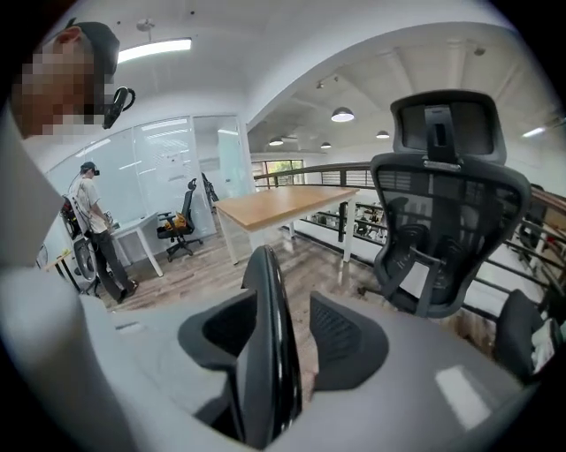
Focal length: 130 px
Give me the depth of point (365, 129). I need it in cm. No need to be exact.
420cm
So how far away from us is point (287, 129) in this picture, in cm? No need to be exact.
481cm
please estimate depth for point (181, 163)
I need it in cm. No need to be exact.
192cm
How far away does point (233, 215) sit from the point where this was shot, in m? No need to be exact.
0.67m
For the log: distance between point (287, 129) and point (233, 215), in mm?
5730mm
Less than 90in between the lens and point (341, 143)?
No
